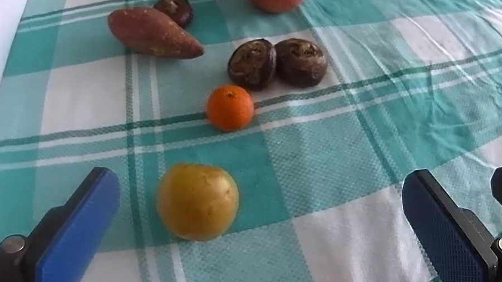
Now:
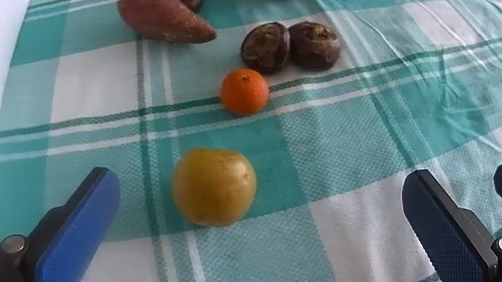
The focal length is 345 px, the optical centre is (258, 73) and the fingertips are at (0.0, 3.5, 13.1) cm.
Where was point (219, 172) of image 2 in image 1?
[202, 187]
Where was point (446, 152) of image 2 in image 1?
[431, 169]
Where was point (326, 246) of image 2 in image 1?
[308, 261]
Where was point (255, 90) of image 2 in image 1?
[240, 107]
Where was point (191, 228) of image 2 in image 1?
[175, 242]
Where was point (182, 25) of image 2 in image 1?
[170, 41]
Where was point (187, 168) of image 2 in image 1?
[171, 183]
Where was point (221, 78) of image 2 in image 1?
[208, 94]
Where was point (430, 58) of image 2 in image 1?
[418, 74]
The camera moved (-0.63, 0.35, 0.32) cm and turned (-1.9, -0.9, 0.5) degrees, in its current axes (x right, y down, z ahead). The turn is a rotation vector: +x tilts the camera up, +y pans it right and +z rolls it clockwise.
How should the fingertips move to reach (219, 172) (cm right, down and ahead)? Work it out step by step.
Match in image 1: (202, 187)
Lens distortion: too large to triangulate
Depth ≈ 17.3 cm
Right of the camera = (x - centre x) · depth / focal length = (219 - 258) · 17.3 / 345 = -2.0 cm
Down from the camera = (y - centre y) · depth / focal length = (172 - 73) · 17.3 / 345 = 5.0 cm
From the fingertips = (right, down, depth) - fingertips = (-2.0, 5.0, 17.3) - (0.0, 3.5, 13.1) = (-2.0, 1.5, 4.2) cm
Would the fingertips close on that exact spot? no
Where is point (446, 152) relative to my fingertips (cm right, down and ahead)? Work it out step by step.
Match in image 1: (431, 169)
Lens distortion: too large to triangulate
Depth ≈ 23.0 cm
Right of the camera ≈ 14.3 cm
Down from the camera ≈ 6.1 cm
From the fingertips = (right, down, depth) - fingertips = (14.3, 6.1, 23.0) - (0.0, 3.5, 13.1) = (14.3, 2.6, 9.9) cm
Would the fingertips close on that exact spot? no
